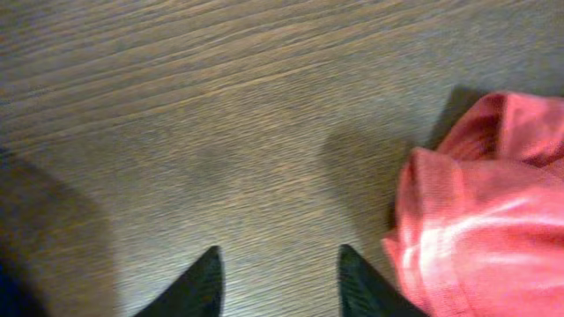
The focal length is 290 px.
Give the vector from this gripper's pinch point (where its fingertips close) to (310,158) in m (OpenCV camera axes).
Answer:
(0.015, -0.034, 0.048)

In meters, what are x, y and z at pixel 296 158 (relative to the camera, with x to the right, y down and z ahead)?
(0.007, -0.001, 0.144)

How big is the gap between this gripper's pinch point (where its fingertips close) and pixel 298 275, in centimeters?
6.0

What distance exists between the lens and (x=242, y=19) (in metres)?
0.140

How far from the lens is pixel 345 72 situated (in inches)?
5.49

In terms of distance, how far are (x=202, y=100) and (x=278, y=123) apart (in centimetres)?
4.0

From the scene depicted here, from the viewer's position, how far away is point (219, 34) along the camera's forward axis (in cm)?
14.1

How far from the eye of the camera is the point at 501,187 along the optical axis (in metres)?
0.116

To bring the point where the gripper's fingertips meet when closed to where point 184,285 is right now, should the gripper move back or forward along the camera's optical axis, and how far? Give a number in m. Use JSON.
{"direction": "back", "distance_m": 0.028}

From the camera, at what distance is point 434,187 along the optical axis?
4.73 inches

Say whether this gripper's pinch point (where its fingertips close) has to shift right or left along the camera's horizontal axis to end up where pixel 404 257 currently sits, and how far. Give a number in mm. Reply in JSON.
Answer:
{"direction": "right", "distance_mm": 53}

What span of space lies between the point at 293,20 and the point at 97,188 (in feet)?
0.435

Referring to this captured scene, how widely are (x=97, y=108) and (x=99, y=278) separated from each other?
0.091 metres

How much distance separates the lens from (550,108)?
126 mm

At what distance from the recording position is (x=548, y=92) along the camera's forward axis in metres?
0.136

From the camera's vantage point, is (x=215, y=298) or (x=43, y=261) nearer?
(x=215, y=298)

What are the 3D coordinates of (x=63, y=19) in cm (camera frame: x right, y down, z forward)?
(-11.1, -7.0, 14.3)

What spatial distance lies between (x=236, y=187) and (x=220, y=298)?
63 millimetres

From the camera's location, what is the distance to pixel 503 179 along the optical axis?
4.64 inches

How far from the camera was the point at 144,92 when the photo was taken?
0.473ft

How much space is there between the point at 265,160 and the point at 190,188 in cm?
4.1

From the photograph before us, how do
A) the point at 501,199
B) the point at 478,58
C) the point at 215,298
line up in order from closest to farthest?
the point at 215,298 < the point at 501,199 < the point at 478,58

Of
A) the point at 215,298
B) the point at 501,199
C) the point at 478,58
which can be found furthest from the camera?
the point at 478,58

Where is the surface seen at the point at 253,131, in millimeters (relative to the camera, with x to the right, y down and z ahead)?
(-15, -14, 144)

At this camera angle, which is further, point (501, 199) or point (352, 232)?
point (352, 232)

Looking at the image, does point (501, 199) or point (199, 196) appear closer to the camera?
point (501, 199)

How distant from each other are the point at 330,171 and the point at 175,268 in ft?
0.314
